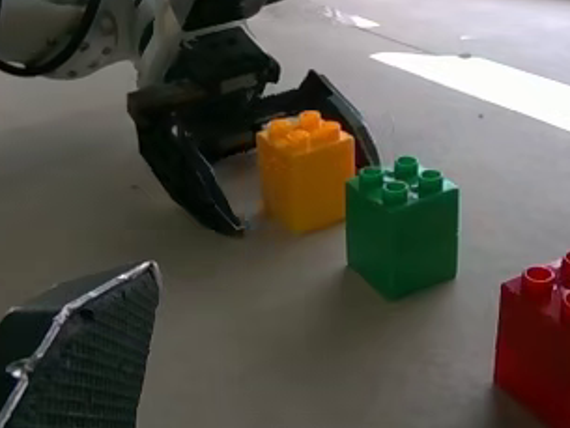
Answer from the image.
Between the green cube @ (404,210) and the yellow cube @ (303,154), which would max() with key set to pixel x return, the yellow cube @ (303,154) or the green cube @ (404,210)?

the green cube

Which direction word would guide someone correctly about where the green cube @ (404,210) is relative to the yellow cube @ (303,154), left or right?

right

